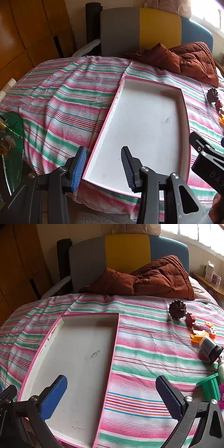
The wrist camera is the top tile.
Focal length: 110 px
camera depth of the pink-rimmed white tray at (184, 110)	23.2 centimeters
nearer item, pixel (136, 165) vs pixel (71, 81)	Pixel (136, 165)
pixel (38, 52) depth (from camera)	72.3 centimeters
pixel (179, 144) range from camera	19.8 centimeters
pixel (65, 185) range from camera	5.5 centimeters
